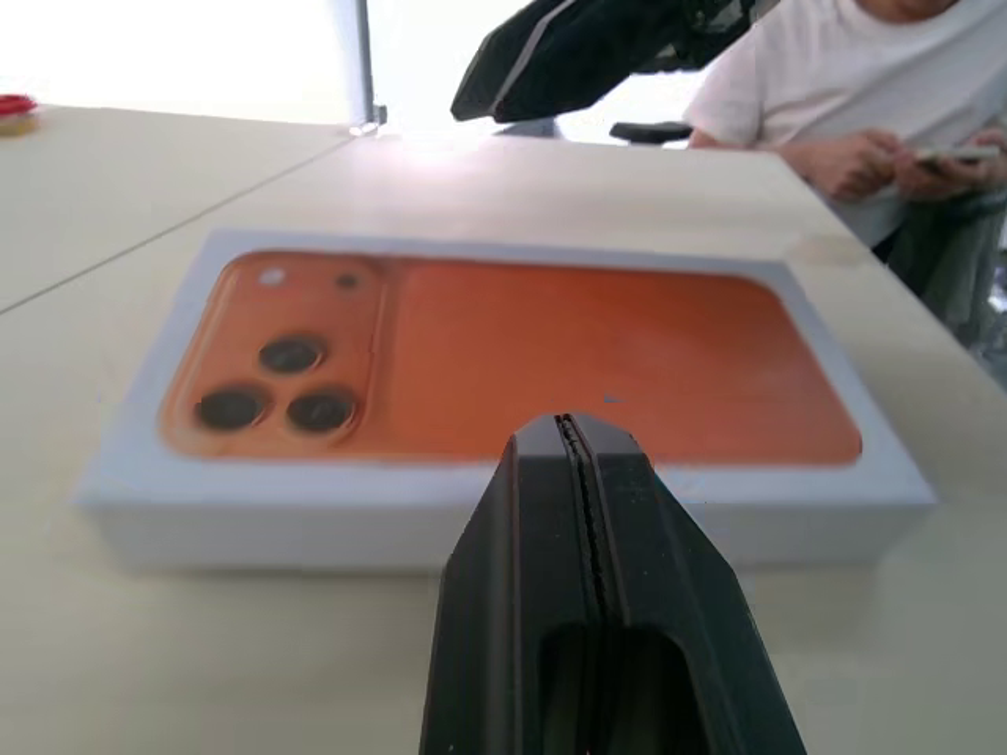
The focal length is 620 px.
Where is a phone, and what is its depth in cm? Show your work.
Location: (326, 357)
Endpoints: (186, 352), (818, 366)
Size in the image = √((818 − 186)² + (366 − 352)²) = 632 px
Physical size ≈ 18.1 cm
Depth = focal length × physical size / size in the image = 620 × 18.1 / 632 = 17.8 cm
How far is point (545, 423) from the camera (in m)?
0.089
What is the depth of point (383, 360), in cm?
16.6
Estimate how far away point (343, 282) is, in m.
0.191
